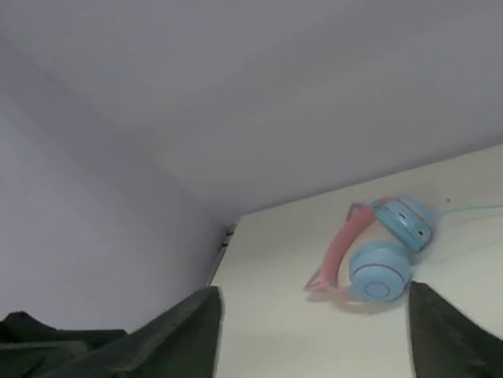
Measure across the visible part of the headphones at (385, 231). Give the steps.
Actual size ≈ 15.4 cm
Edges: (351, 297), (404, 196)
Apparent size = √((404 − 351)² + (297 − 196)²) = 114 px
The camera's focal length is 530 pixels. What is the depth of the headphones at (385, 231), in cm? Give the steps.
Distance from the camera = focal length × actual size ÷ apparent size = 530 × 15.4 ÷ 114 = 71.6 cm
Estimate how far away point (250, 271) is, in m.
0.97
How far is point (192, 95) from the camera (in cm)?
89.1
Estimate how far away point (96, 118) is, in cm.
99.1
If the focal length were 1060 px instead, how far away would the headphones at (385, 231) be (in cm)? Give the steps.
Distance from the camera = focal length × actual size ÷ apparent size = 1060 × 15.4 ÷ 114 = 143.2 cm
